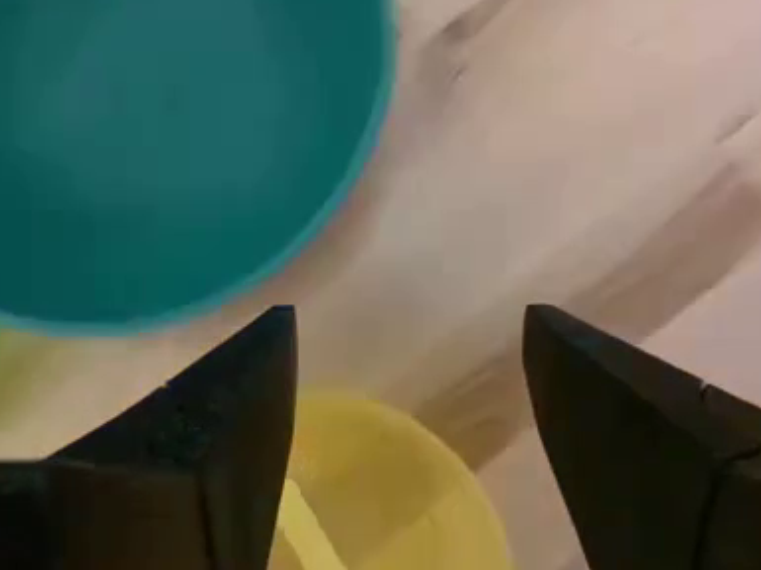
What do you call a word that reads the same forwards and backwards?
A word that reads the same in both directions is called a palindrome.

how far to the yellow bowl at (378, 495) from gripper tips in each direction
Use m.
Left by 0.002 m; down by 0.115 m; forward by 0.086 m.

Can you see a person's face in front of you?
No, there is no face in view.

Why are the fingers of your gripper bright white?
They aren't white; your gripper's fingers are dark, close to black.

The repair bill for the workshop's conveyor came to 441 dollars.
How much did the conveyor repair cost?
441 dollars

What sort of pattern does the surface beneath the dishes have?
Streaky wood grain

